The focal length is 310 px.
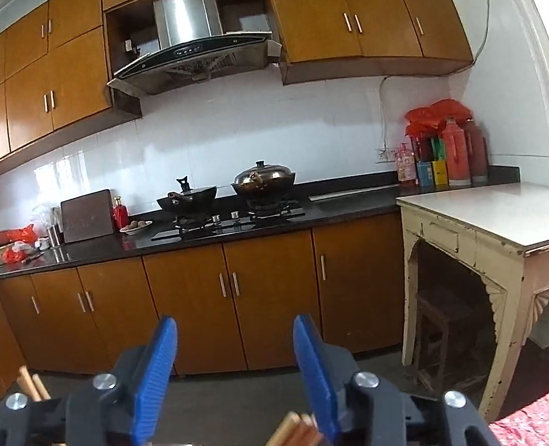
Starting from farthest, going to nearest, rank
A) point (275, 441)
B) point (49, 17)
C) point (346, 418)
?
point (49, 17), point (275, 441), point (346, 418)

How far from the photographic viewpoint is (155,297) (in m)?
1.28

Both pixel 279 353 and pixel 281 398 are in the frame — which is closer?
pixel 281 398

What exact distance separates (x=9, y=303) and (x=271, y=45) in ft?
6.66

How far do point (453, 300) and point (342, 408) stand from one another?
1.11 metres

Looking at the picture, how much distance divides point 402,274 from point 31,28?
2502mm

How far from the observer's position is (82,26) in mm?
1211

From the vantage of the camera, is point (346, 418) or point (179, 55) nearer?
point (346, 418)

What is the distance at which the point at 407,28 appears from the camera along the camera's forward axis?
1269 mm

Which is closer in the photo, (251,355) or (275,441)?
(275,441)

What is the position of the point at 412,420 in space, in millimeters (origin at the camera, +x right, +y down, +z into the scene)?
(40, 52, 66)

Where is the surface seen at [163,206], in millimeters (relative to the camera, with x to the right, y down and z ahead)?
(-527, -83, 1417)

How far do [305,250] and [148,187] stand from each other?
1052 millimetres

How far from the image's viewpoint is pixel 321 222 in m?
1.23

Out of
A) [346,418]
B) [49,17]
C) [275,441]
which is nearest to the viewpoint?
[346,418]

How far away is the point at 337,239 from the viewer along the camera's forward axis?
4.090ft

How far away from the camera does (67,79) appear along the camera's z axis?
1264mm

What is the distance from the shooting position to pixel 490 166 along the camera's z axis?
1.41 meters

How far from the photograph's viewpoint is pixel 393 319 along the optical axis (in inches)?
52.57

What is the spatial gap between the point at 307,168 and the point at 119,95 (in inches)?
43.74

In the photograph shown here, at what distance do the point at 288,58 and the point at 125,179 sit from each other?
117.9 cm

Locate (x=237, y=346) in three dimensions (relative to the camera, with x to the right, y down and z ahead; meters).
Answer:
(-0.160, 0.565, 1.336)

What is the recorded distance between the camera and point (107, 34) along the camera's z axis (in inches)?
49.45
